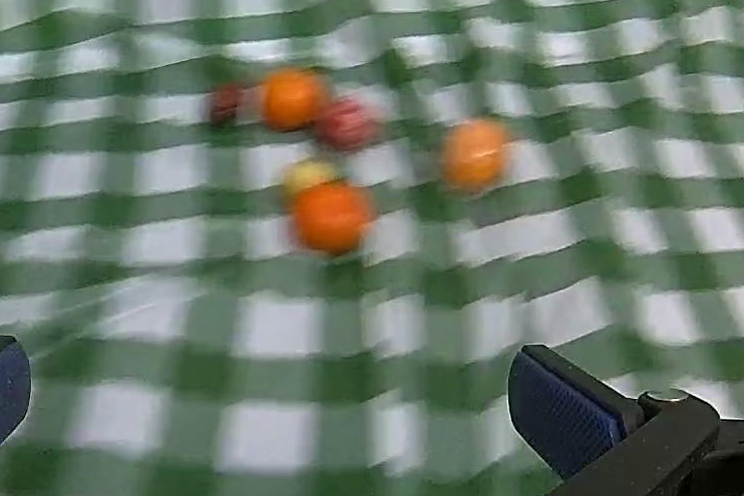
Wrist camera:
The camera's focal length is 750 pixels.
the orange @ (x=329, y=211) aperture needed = 3.8 centimeters.
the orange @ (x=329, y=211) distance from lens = 35.9 centimeters.
